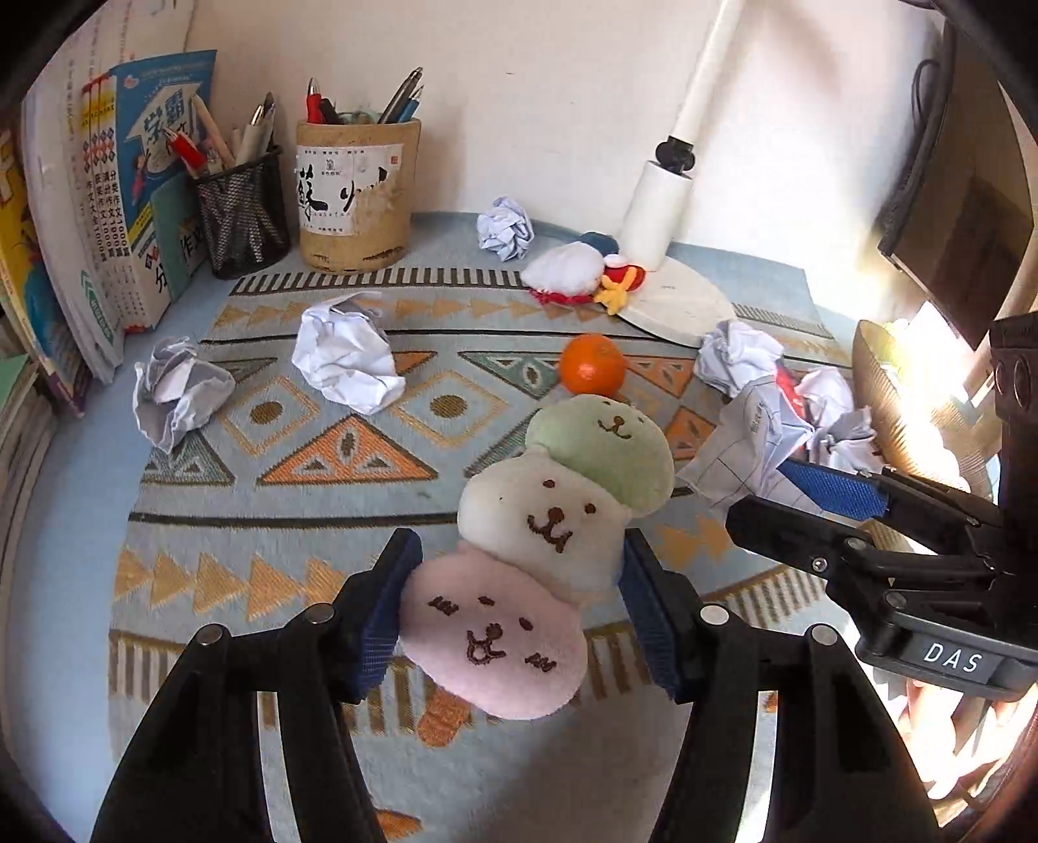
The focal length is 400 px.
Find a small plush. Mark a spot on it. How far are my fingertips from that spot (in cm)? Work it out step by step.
Where the fingertips would meet: pixel (513, 536), depth ≈ 13.1 cm
Small plush: pixel (610, 443), depth ≈ 12.3 cm
Ahead = object depth − fingertip depth = 12.3 − 13.1 = -0.8 cm
Right of the fingertips ≈ 3.1 cm
Down from the fingertips ≈ -3.1 cm
Straight-line distance = √(ahead² + right² + down²) = √((-0.8)² + 3.1² + (-3.1)²) = 4.5 cm
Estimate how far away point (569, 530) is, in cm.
10.4
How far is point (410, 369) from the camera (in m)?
0.222
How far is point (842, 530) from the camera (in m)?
0.089
